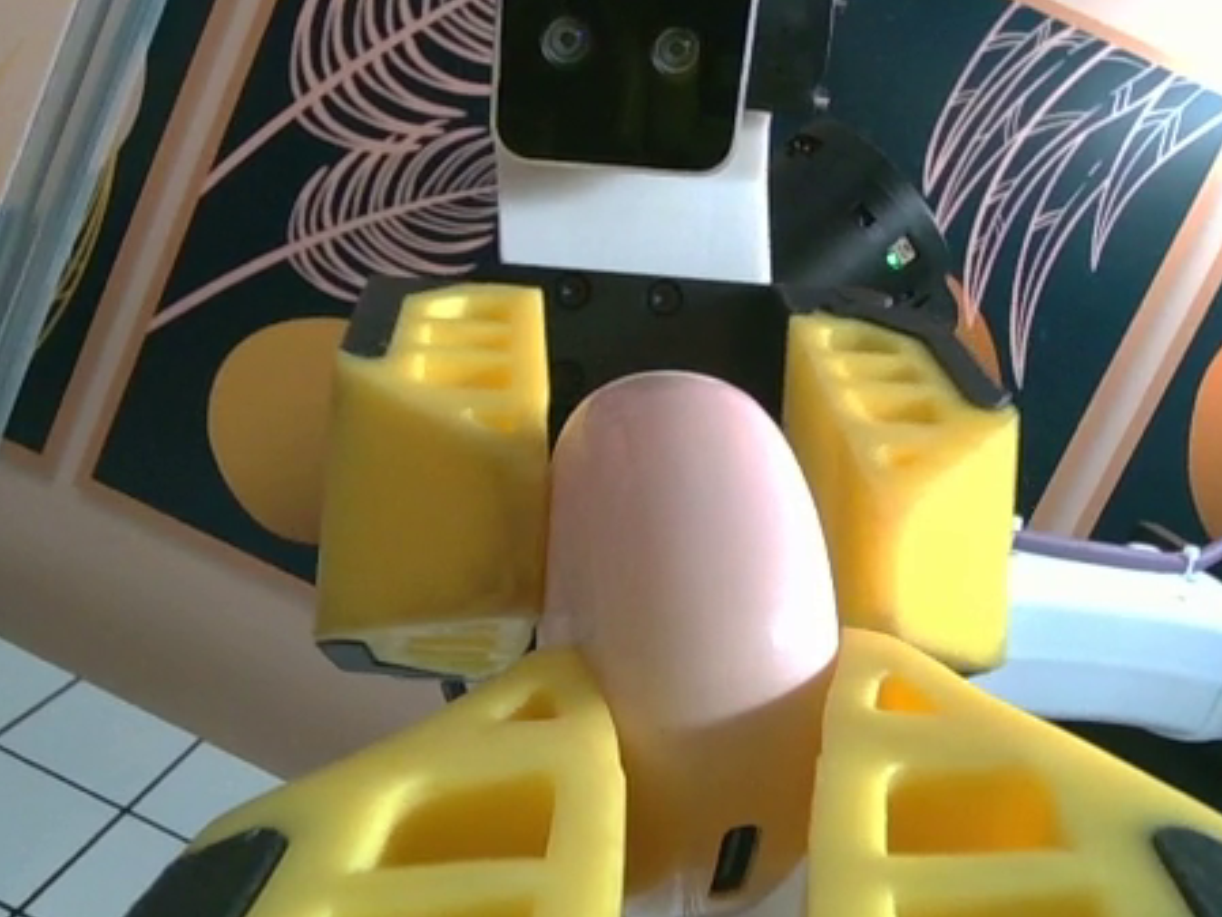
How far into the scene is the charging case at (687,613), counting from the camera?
Estimated at 3.3 inches.

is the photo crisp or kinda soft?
it's a bit soft and grainy, though the main shapes are still easy to make out.

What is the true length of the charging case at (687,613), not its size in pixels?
Approximately 1.8 inches.

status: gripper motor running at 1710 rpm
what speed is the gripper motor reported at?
1710 rpm

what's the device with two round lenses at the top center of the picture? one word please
camera

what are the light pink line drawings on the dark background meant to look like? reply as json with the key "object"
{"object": "leaves"}

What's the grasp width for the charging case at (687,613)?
About 1.0 inches, judging by the image.

